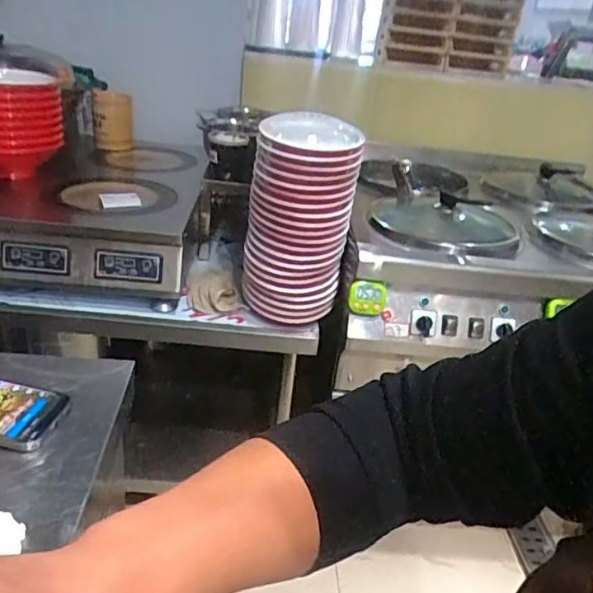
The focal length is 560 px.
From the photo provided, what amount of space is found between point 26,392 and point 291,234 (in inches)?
23.85

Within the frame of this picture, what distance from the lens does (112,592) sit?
0.252m

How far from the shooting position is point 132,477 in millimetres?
1350

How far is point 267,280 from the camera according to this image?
1.154 m

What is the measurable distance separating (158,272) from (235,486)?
867 mm

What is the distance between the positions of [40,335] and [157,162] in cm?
65.9

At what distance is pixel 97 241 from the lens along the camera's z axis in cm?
108.9

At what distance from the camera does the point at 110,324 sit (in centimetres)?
112.5

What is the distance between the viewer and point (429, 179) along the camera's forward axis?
1.613 meters

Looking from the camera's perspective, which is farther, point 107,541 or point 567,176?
point 567,176

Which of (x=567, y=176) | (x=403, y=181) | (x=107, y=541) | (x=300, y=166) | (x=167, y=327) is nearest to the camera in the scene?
(x=107, y=541)

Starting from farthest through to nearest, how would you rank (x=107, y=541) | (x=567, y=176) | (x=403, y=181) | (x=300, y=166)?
(x=567, y=176)
(x=403, y=181)
(x=300, y=166)
(x=107, y=541)

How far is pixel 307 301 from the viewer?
116.2 cm

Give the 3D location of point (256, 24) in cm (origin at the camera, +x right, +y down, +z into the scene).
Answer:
(-11.7, -80.1, 166.6)

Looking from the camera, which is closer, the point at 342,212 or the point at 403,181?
the point at 342,212

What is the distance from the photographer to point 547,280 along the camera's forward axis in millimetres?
1069

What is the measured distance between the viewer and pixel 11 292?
3.692 ft

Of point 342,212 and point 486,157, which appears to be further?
point 486,157

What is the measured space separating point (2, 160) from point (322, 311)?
788 mm

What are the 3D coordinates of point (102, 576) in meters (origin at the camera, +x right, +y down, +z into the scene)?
(-0.088, 0.127, 0.255)

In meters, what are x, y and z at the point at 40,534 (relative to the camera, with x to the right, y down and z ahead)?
(-0.199, 0.185, 0.438)

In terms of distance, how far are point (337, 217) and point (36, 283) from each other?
0.610 m

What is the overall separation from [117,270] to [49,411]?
597 mm
